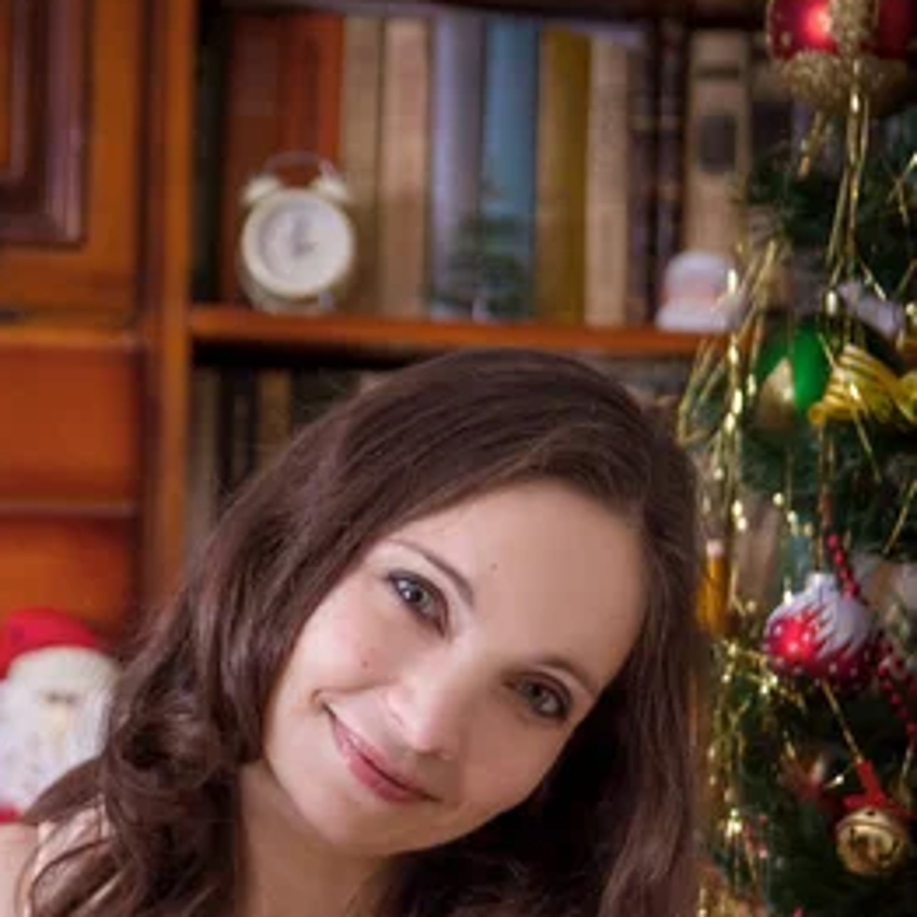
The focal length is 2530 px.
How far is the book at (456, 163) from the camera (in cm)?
274.0
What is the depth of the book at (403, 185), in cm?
273.6
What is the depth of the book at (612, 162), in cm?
276.0
